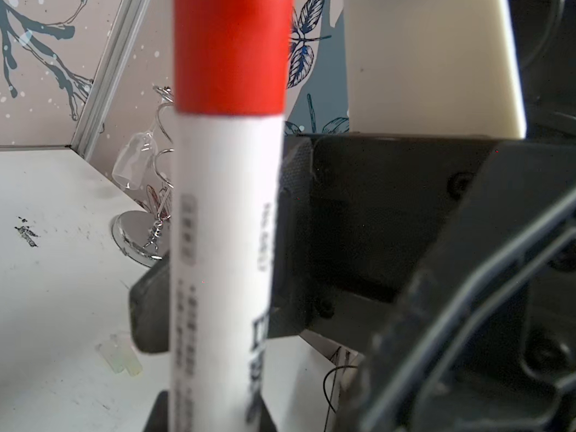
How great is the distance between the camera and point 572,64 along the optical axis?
0.518ft

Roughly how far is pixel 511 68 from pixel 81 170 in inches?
31.06

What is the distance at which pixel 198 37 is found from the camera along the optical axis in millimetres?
42

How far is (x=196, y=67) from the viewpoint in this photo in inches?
1.70

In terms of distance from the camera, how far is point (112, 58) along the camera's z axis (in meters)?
0.763

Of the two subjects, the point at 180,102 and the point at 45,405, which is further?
the point at 45,405

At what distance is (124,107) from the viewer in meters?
0.798

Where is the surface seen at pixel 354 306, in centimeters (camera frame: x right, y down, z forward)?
(2.1, 2.8, 13.4)

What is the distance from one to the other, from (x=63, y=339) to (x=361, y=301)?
1.305 ft

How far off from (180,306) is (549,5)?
171 millimetres

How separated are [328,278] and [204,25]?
0.111 metres

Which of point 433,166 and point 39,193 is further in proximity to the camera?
point 39,193

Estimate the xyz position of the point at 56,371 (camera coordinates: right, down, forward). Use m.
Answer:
(-0.244, 0.155, 0.357)

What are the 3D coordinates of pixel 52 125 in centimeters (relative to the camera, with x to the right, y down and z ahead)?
(-52.4, -18.9, 72.8)

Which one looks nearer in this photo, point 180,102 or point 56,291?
point 180,102

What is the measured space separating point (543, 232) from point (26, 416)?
403 millimetres

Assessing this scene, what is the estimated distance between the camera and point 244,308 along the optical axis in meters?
0.053

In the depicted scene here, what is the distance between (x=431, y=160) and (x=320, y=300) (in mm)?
59

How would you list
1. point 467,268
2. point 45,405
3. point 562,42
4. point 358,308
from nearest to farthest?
point 467,268, point 358,308, point 562,42, point 45,405

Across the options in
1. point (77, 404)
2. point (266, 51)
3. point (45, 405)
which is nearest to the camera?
point (266, 51)

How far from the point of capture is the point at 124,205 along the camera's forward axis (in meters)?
0.712

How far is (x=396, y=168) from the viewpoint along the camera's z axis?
119mm

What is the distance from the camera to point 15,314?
37.4 centimetres
